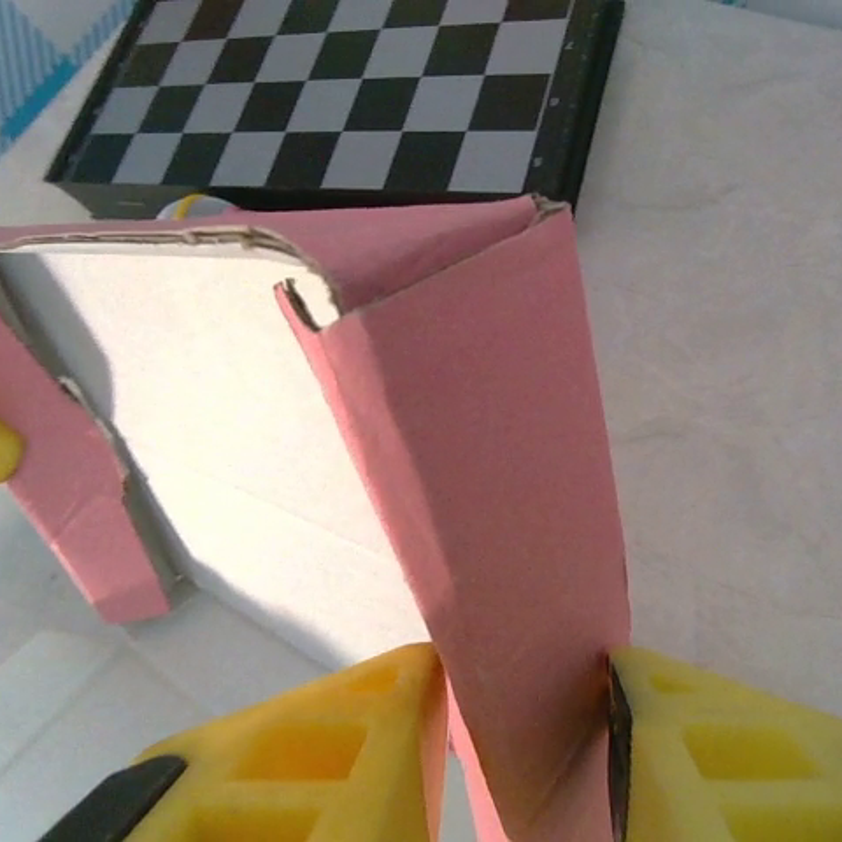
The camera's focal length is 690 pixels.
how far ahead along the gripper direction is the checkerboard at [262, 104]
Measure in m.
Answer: roughly 0.404 metres
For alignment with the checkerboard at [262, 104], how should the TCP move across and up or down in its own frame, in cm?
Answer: left: 16.1 centimetres; up: 6.3 centimetres
